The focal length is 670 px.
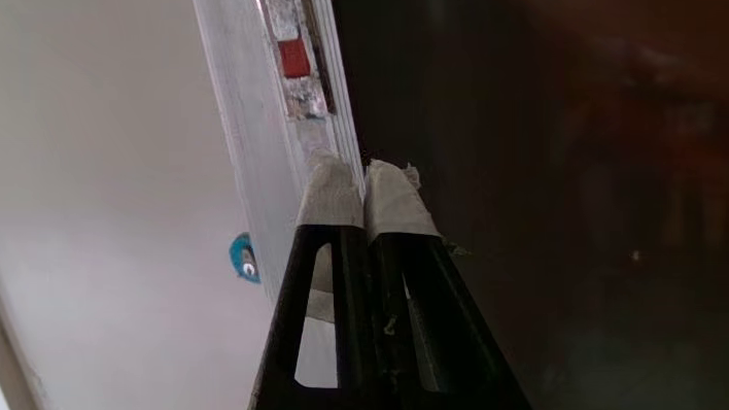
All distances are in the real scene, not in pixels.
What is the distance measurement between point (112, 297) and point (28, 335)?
198 mm

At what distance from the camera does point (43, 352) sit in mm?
825

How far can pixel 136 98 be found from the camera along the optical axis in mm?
588

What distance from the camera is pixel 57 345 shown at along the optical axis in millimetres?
804

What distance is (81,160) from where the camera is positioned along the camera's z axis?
65.2cm

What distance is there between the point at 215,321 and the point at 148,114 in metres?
0.218

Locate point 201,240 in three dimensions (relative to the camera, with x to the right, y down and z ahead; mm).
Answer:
(-157, 34, 627)

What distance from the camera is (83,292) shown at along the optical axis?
73.8cm

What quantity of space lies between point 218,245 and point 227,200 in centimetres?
5.1

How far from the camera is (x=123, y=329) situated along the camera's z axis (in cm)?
73.5

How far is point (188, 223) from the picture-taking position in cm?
62.3

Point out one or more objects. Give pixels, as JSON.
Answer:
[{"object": "red latch", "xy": [292, 57]}, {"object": "door", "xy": [671, 146]}]

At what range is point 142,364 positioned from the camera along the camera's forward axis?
0.744 metres

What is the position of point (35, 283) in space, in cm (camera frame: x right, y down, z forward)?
(-40.0, 9.6, 77.3)
